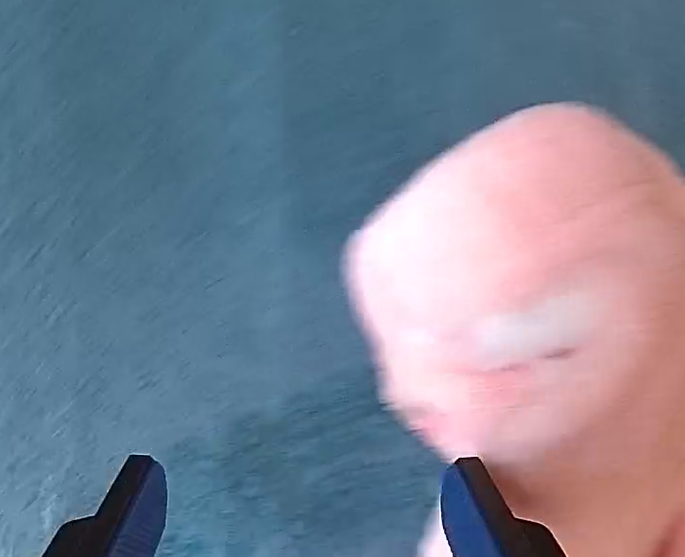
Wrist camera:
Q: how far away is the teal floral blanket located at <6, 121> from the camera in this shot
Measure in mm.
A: I'd say 107 mm.
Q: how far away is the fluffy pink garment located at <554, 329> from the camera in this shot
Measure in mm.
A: I'd say 116 mm.
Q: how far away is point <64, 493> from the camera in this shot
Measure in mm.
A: I'd say 115 mm.
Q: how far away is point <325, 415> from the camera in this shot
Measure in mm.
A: I'd say 152 mm.
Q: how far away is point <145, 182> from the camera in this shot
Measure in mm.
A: I'd say 125 mm.
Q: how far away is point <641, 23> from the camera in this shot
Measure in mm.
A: I'd say 248 mm.
